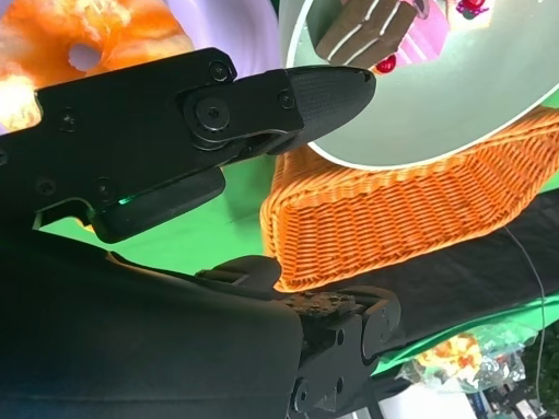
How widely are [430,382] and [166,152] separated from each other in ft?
3.396

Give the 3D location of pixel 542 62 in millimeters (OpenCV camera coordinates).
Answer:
(170, -95, 263)

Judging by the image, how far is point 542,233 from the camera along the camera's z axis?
100.0cm

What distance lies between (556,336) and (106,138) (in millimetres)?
4474

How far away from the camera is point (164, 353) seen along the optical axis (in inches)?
2.43

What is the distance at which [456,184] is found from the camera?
484 mm

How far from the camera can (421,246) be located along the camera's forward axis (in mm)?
462

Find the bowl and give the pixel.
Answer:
[499,96]

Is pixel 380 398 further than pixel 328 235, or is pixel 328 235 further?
pixel 380 398

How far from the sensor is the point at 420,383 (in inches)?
38.59

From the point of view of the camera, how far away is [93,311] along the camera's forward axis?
5.8 cm

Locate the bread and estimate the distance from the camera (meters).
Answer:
[72, 36], 0.222 meters

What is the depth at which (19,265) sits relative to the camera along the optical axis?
2.25 inches

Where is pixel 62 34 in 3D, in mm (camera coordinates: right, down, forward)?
(-108, -88, 220)

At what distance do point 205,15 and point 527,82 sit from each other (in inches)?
8.28

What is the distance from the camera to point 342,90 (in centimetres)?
10.5

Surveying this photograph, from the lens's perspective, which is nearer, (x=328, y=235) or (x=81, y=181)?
(x=81, y=181)

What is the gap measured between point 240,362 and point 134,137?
0.142 ft

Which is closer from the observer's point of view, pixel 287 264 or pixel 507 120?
pixel 507 120
